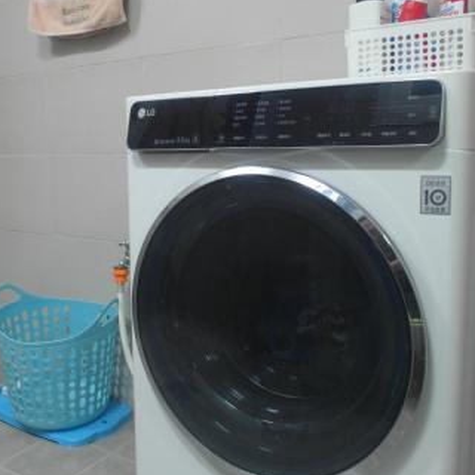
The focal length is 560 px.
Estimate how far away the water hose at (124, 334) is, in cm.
156.1
